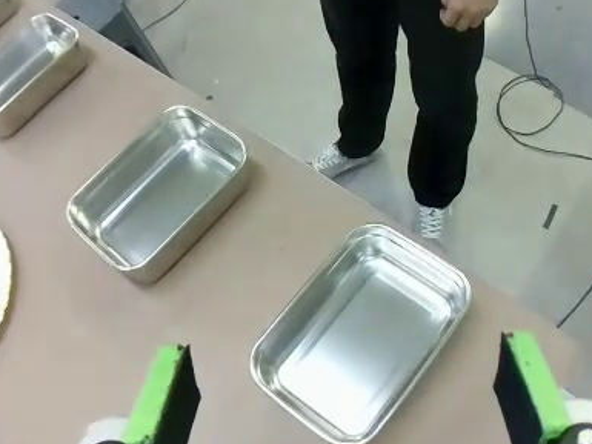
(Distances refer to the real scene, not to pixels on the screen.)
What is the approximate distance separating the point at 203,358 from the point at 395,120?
140.7 cm

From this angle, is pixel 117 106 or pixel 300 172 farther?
pixel 117 106

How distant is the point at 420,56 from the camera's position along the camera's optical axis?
1032mm

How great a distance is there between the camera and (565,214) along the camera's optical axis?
4.967 feet

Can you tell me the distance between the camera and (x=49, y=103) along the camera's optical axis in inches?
28.22

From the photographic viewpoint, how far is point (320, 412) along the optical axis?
487 millimetres

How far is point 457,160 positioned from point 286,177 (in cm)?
84.2

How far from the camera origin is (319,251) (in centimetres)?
56.3

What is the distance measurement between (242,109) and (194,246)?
1.371 meters

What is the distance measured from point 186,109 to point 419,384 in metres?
0.378

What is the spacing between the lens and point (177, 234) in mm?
535

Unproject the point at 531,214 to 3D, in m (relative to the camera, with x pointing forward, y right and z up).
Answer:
(1.529, 0.690, 0.019)

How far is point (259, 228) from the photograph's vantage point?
1.918 ft

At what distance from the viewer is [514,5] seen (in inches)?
77.02

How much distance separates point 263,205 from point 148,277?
146mm

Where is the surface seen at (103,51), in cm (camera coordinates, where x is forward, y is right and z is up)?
(75.3, -28.3, 24.7)

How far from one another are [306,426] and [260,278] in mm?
155

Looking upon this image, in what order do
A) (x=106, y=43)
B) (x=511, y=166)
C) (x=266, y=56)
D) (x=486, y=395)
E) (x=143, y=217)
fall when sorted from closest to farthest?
(x=486, y=395) → (x=143, y=217) → (x=106, y=43) → (x=511, y=166) → (x=266, y=56)

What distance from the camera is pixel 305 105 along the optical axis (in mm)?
1852

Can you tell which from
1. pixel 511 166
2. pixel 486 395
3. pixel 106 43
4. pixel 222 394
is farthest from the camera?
pixel 511 166

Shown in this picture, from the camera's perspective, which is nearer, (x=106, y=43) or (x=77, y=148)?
(x=77, y=148)

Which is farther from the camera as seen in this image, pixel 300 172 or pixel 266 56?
pixel 266 56

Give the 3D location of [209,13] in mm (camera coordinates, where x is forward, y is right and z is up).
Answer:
(2154, -360, 857)
